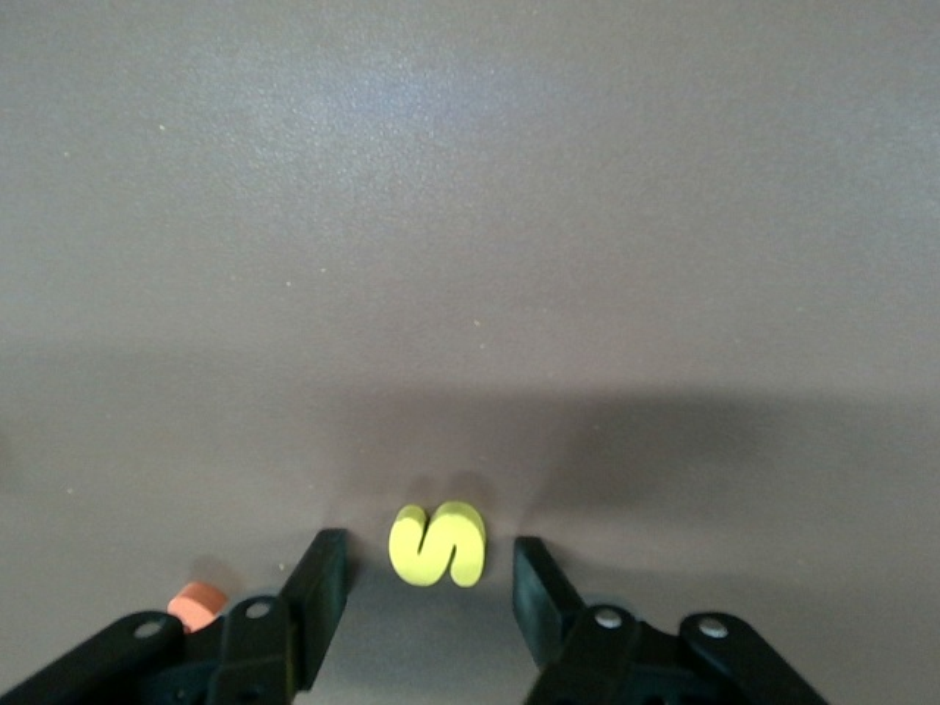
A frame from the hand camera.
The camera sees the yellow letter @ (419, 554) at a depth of 15 centimeters.
